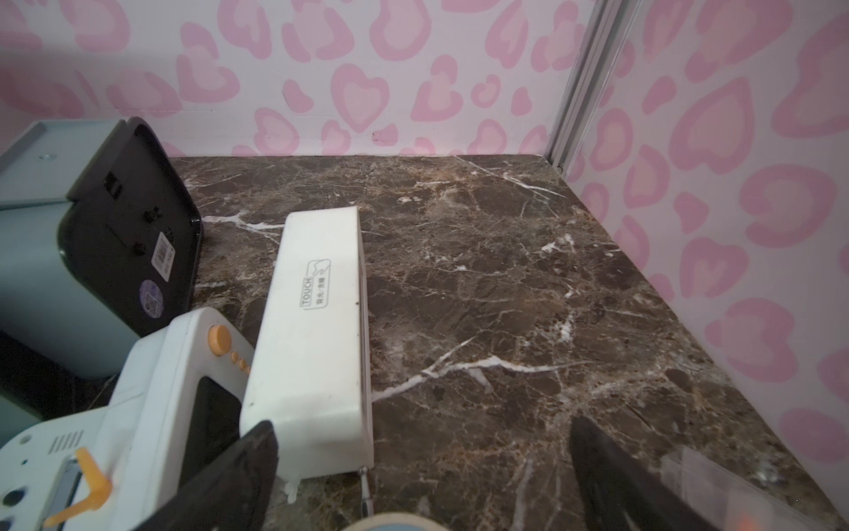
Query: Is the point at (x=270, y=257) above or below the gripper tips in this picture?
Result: Above
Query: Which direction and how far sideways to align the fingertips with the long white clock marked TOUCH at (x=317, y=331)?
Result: 0.048 m left
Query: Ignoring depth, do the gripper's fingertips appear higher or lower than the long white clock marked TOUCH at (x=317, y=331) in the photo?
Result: Lower
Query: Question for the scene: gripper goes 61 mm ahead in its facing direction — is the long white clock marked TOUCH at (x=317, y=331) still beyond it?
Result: No
